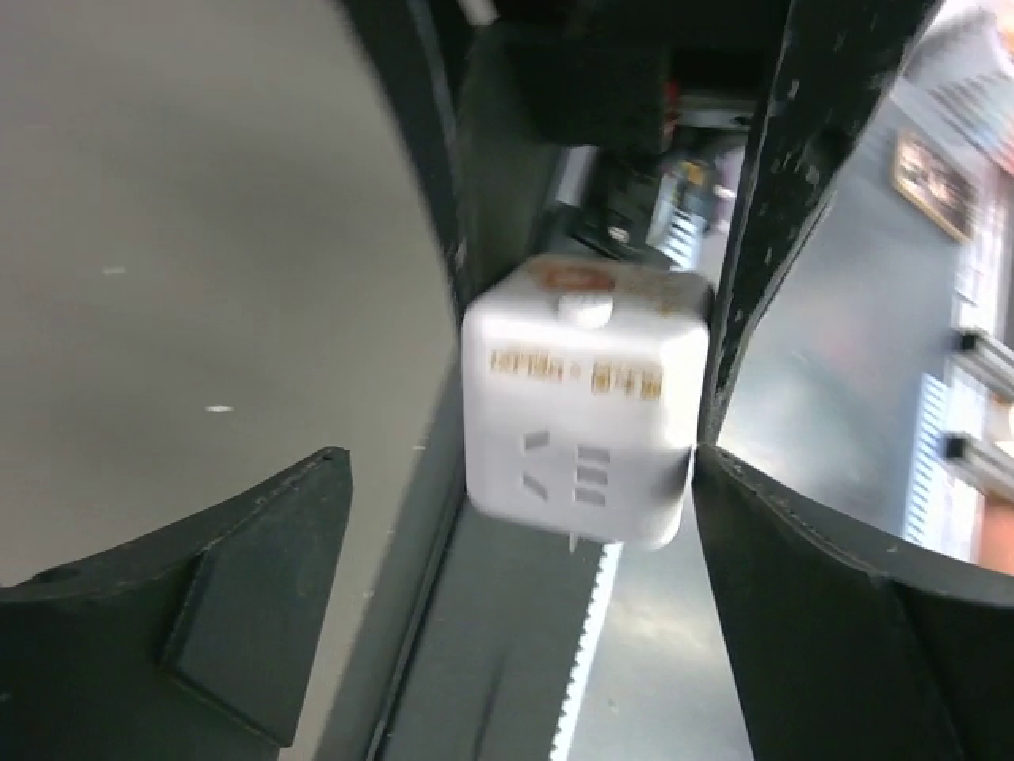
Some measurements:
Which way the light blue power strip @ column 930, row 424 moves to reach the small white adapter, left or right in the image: left.
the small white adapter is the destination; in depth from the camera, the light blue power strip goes closer
